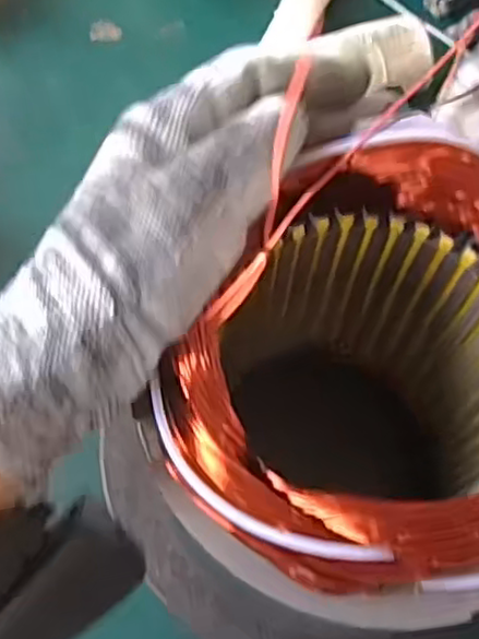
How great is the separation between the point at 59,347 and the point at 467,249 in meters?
0.147

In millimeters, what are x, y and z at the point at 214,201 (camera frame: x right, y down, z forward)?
(-7, -32, 197)

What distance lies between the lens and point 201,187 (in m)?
0.196

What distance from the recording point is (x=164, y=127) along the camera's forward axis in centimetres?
21.7

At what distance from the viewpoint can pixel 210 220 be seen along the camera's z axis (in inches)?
7.75

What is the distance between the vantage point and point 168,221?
0.193 meters

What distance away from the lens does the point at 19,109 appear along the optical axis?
18.79 inches

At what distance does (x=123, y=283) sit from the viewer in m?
0.191

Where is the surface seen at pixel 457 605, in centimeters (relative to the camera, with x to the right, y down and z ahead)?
(6.1, 8.0, 21.8)

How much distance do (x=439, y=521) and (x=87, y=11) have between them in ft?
1.476

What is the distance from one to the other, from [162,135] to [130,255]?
44 millimetres

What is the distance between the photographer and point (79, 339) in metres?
0.192

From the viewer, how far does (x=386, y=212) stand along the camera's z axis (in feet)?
0.878

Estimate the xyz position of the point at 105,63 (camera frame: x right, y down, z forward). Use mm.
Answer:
(-93, -176, 500)

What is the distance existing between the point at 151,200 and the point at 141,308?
0.029 m

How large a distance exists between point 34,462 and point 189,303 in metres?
0.059

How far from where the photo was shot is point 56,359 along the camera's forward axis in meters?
0.192
